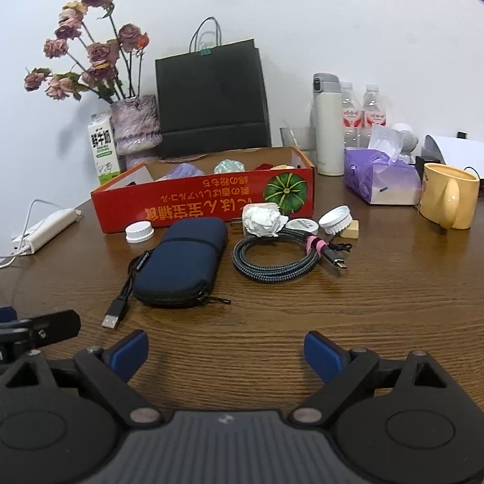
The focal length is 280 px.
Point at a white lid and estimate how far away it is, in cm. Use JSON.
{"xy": [140, 231], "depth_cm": 36.0}
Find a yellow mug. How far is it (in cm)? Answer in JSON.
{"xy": [450, 190], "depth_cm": 25.4}
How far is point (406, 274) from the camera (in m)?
0.230
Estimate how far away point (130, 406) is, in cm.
5.8
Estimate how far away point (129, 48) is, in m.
0.439
